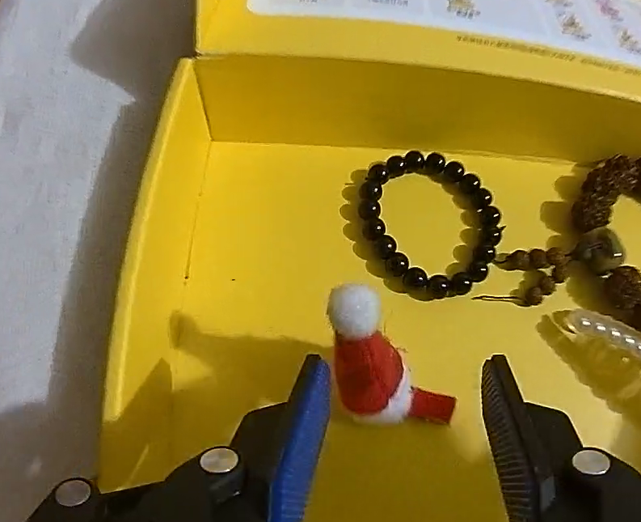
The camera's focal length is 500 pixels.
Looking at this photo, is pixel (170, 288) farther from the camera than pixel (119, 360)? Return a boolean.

True

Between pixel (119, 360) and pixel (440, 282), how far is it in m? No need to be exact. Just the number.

0.13

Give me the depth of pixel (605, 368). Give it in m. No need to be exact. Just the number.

0.19

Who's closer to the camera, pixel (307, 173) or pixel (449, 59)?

pixel (449, 59)

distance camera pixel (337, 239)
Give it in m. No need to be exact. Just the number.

0.22

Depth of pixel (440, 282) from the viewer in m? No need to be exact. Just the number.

0.20

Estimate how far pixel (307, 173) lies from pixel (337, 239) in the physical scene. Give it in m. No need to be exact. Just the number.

0.04

